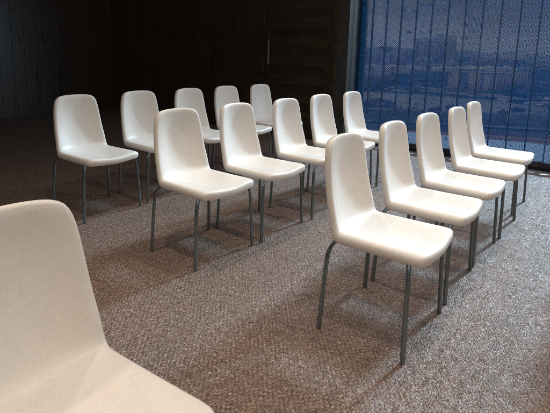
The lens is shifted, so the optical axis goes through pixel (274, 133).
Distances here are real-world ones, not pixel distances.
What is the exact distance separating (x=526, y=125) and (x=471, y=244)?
3266mm

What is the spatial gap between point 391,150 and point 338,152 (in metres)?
0.70

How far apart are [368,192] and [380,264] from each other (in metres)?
0.71

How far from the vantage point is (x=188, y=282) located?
2.64 metres

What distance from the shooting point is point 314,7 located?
6802 mm

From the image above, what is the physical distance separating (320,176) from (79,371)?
391 cm

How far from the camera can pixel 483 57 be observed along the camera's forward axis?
5.71 metres

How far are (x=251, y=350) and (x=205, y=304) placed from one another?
449 mm

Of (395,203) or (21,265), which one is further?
(395,203)

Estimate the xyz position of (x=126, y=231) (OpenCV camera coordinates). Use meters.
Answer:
(-1.05, 0.69, 3.34)

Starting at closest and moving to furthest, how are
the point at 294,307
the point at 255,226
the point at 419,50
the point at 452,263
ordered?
the point at 294,307, the point at 452,263, the point at 255,226, the point at 419,50

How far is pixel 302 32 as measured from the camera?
7.01 m

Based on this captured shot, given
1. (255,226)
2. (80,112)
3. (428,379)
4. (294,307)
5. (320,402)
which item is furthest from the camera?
(80,112)

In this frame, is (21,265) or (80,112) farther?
(80,112)

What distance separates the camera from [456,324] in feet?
7.58

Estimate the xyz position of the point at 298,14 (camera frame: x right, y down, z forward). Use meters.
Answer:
(0.35, -1.77, 7.01)

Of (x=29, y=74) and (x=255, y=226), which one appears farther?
(x=29, y=74)

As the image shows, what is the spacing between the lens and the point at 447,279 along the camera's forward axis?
247 cm

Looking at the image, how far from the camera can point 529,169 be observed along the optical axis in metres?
5.61

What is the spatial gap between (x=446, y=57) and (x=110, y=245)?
466cm

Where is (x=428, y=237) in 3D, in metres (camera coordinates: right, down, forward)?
(0.71, 0.48, 2.18)

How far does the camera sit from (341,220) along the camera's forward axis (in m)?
2.25

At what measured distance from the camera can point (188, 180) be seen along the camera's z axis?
9.94 ft
